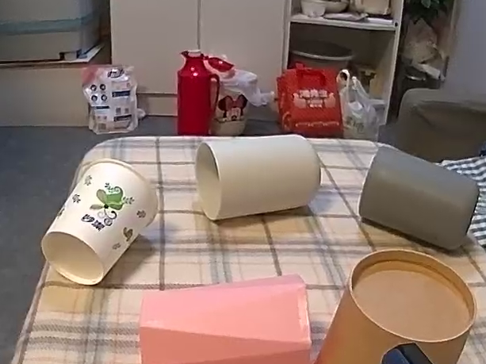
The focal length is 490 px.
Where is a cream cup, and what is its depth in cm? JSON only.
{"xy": [258, 177], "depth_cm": 41.8}
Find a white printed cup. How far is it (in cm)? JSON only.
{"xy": [100, 220], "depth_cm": 35.2}
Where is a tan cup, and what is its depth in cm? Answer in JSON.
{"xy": [359, 354], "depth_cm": 22.9}
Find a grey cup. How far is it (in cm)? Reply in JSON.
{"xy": [417, 198], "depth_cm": 39.4}
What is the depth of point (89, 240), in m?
0.341
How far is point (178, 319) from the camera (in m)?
0.272
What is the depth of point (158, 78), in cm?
196.4
